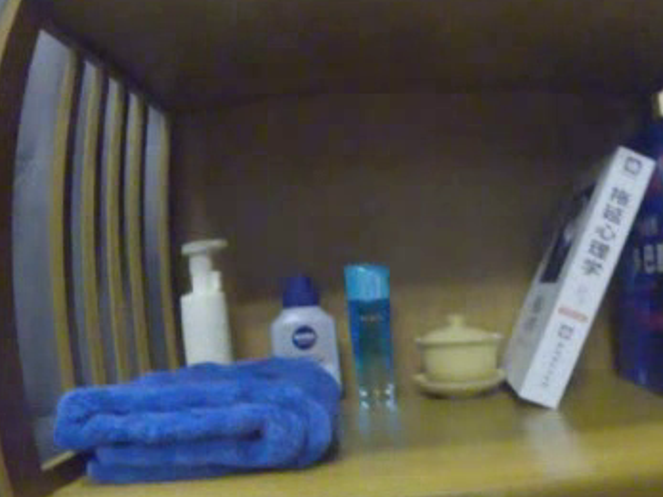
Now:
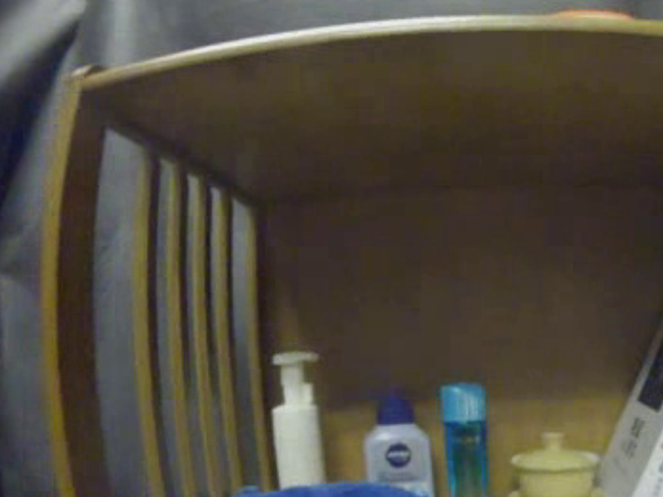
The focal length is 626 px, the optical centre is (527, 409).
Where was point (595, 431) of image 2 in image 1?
[499, 314]
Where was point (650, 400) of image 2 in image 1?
[549, 277]
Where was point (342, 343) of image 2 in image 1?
[251, 238]
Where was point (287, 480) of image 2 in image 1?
[194, 360]
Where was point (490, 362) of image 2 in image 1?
[395, 252]
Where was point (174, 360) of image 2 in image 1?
[89, 242]
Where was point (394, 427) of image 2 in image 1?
[300, 310]
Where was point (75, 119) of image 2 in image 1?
[14, 17]
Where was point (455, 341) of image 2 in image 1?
[363, 234]
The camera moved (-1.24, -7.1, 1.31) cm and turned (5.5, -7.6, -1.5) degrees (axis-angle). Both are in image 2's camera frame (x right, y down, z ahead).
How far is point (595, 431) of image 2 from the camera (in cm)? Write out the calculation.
Match in image 1: (499, 314)
Lens distortion: too large to triangulate
Estimated depth ≈ 65.7 cm
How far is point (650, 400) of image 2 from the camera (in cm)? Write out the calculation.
Match in image 1: (549, 277)
Lens distortion: too large to triangulate
Estimated depth ≈ 55.5 cm
